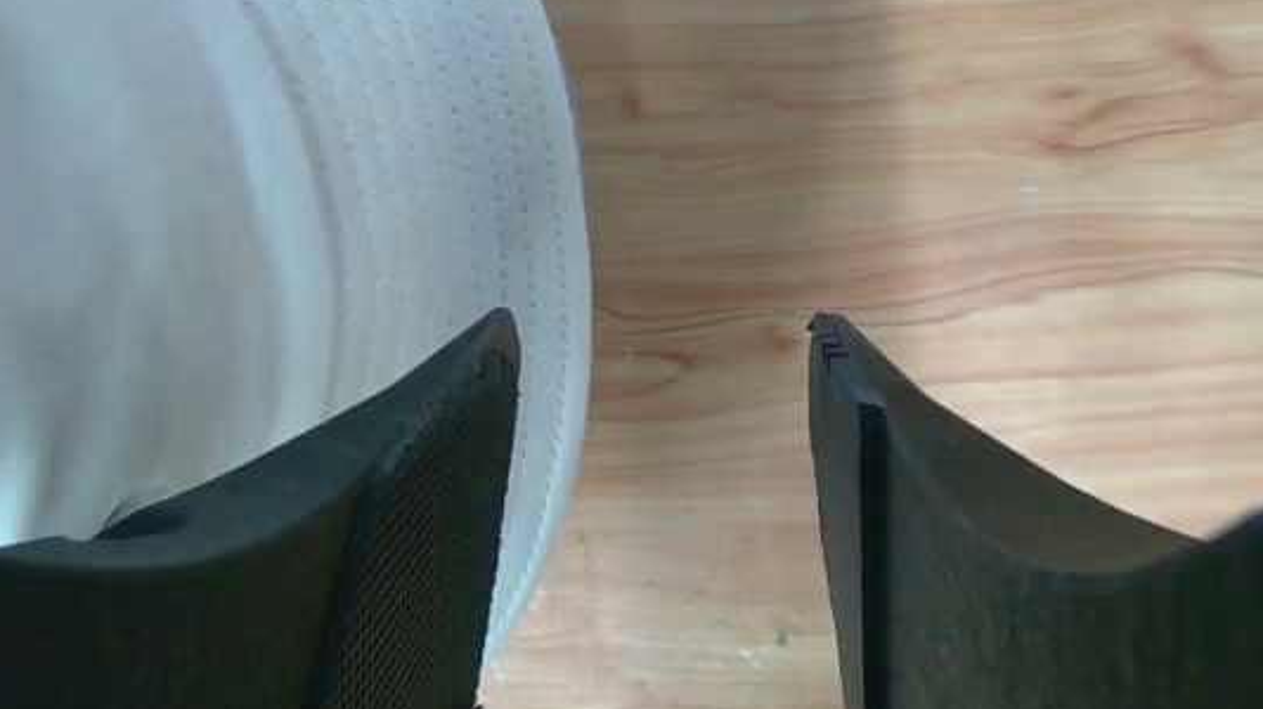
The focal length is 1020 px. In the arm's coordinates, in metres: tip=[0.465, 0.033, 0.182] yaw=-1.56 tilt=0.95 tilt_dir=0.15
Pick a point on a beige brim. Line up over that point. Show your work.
Beige brim: pixel (426, 119)
Going straight down, the gripper lands at: (785, 309)
Error right in the picture ≈ -0.047 m
Error up in the picture ≈ 0.036 m
Picture right, in the arm's axes = (cos(yaw), sin(yaw)) = (cos(-1.56), sin(-1.56)) = (0.011, -1.000)
Picture up, in the arm's axes = (-sin(yaw), cos(yaw)) = (1.000, 0.011)
Move = error right × picture right + error up × picture up = -0.047 × (0.011, -1.000) + 0.036 × (1.000, 0.011) = (0.035, 0.047) m
Goal = tip + move = (0.465, 0.033) + (0.035, 0.047) = (0.500, 0.080) m
Distance to move = √(0.035² + 0.047²) = 0.059 m
Lined up before the move (within 0.02 m)? 0.059 ≥ 0.02, so no
